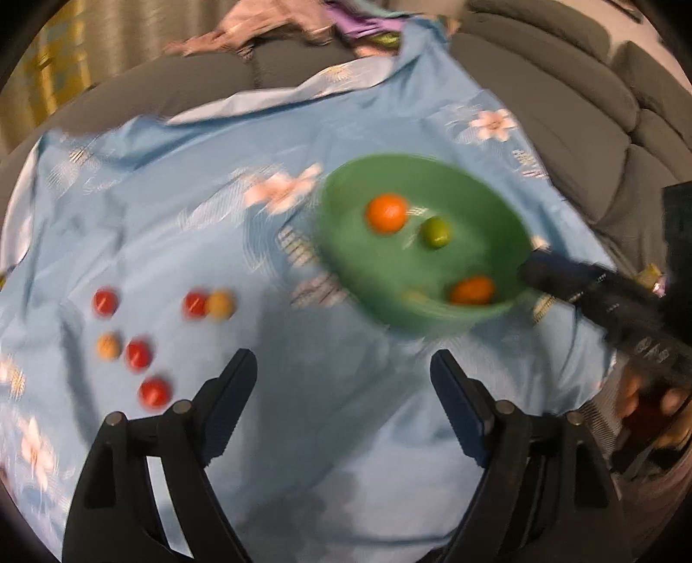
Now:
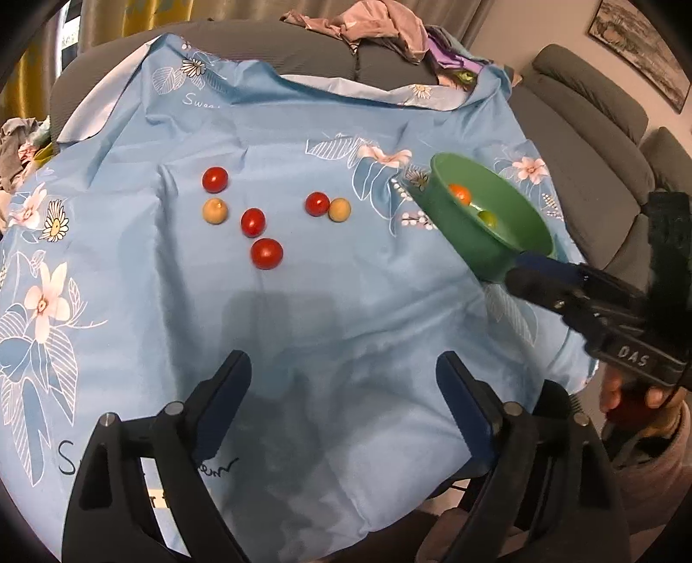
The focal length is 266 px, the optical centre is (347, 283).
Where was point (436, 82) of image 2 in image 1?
[353, 57]
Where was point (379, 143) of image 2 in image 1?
[285, 164]
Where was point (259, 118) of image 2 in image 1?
[150, 185]
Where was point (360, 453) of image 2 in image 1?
out of view
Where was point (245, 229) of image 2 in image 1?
[132, 365]
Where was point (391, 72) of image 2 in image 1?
[297, 63]
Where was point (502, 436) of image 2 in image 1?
on the gripper
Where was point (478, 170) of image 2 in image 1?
[409, 165]
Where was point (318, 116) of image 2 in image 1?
[215, 154]
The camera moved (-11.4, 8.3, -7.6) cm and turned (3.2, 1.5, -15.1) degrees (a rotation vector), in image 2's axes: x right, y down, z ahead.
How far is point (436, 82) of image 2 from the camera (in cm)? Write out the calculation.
Same point in image 1: (353, 57)
Lens distortion: too large to triangulate
Estimated depth ≈ 60.7 cm
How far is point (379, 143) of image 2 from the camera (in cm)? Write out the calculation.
Same point in image 1: (285, 164)
Lens distortion: too large to triangulate
Estimated depth ≈ 43.2 cm
